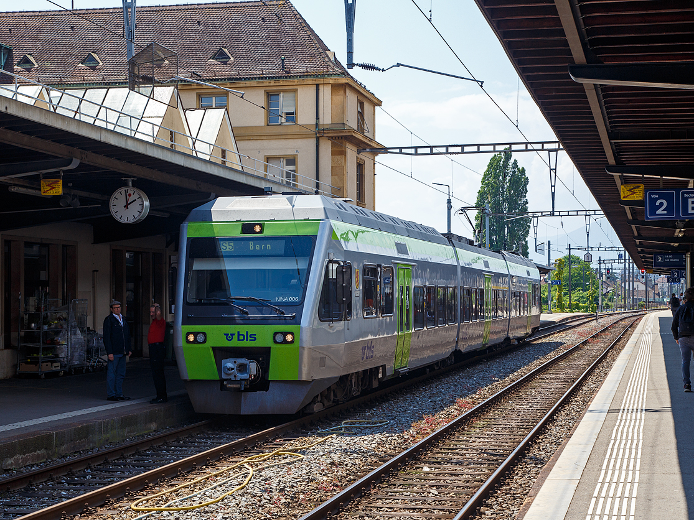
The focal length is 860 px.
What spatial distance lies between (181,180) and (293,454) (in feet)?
24.9

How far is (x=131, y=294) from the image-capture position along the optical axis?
2108 cm

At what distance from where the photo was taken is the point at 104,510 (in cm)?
755

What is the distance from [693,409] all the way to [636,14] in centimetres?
651

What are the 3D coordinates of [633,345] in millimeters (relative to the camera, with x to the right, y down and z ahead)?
(10161, 3031, 30271)

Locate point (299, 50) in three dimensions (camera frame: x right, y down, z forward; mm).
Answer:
(-2227, -9890, 40287)

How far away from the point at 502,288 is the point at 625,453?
1782cm

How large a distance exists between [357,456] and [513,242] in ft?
196

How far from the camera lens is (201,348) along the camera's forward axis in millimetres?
11755

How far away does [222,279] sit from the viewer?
39.3 feet

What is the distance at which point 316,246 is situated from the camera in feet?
38.6

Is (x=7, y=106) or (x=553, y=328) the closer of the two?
(x=7, y=106)

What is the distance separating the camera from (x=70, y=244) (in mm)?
18296

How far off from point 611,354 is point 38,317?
17956mm

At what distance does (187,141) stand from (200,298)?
66.4ft

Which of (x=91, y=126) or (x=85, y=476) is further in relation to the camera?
(x=91, y=126)

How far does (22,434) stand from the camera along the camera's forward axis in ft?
31.9

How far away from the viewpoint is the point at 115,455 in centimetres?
988

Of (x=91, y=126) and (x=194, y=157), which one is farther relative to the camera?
(x=194, y=157)

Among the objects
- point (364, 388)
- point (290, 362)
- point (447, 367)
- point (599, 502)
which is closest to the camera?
point (599, 502)

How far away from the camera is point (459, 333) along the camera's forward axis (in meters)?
20.4

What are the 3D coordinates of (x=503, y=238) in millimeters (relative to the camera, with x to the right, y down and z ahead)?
(12383, -1702, 67781)

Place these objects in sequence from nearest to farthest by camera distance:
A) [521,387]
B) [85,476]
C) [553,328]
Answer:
1. [85,476]
2. [521,387]
3. [553,328]
